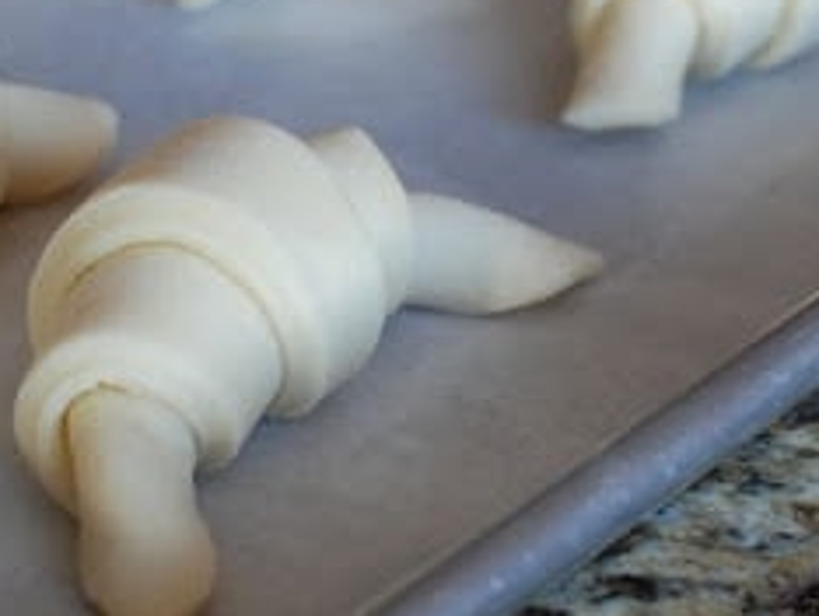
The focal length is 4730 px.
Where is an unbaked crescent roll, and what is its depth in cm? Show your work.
Position in the image: (232, 327)
Edge pixels: (50, 488), (400, 187)
Size in pixels = √((400 - 50)² + (488 - 187)²) = 462 px
Physical size ≈ 6.5 cm
Distance from the camera = focal length · physical size / size in pixels = 4730 · 6.5 / 462 = 66.5 cm
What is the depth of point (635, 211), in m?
0.753
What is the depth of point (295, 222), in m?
0.675
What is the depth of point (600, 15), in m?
0.796
